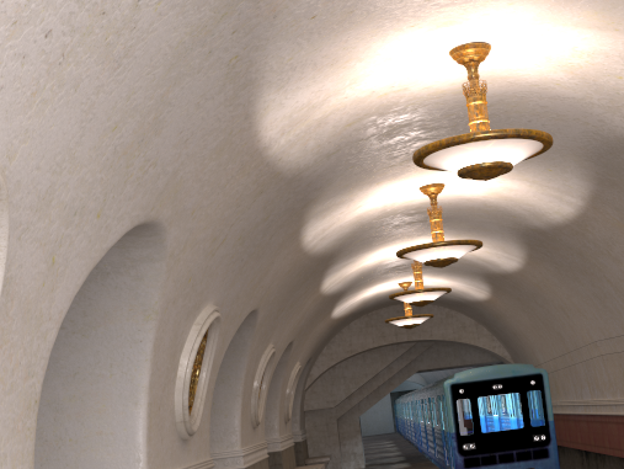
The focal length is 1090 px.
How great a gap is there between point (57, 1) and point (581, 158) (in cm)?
731

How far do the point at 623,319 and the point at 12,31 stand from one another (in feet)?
39.7

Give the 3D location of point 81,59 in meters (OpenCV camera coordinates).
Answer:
(-0.92, -0.70, 4.63)

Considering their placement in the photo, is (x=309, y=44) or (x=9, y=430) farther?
(x=309, y=44)

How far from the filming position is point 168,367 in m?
8.89

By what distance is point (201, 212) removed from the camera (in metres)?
7.86

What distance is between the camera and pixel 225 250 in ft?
30.8

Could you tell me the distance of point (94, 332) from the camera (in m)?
8.08

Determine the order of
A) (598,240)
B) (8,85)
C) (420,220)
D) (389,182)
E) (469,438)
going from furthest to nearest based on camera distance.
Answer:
(469,438)
(420,220)
(598,240)
(389,182)
(8,85)

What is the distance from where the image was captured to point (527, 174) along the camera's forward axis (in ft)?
38.6

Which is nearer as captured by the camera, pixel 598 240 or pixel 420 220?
pixel 598 240

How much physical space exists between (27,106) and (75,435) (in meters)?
4.37

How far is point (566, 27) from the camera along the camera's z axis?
7456mm

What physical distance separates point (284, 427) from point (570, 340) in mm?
6034

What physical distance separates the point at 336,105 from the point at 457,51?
1.00 m

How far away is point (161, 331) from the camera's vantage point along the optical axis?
27.4 ft

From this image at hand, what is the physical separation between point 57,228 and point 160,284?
2.58 m

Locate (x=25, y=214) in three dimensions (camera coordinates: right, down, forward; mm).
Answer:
(-1218, -76, 4865)

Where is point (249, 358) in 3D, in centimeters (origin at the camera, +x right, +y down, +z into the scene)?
(-80, 159, 1405)

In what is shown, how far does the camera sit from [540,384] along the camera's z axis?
21.7 meters

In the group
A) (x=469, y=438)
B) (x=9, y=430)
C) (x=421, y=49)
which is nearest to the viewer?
(x=9, y=430)

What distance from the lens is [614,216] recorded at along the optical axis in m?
11.8

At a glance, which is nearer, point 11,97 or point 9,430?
point 11,97
